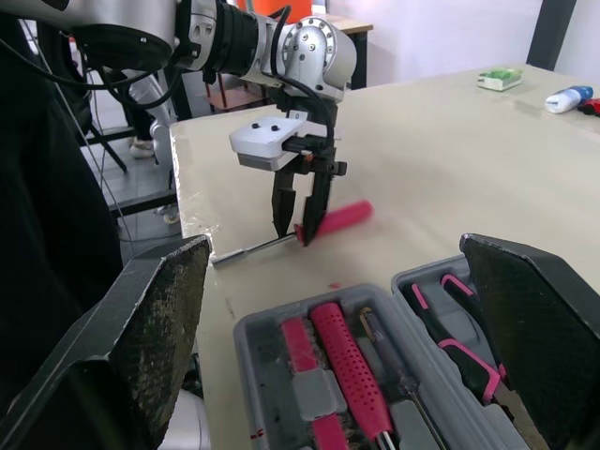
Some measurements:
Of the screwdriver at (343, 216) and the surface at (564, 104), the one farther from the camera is the surface at (564, 104).
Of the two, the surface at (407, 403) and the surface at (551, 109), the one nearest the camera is the surface at (407, 403).
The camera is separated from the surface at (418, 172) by 456 mm.
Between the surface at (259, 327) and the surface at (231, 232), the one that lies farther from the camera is the surface at (231, 232).
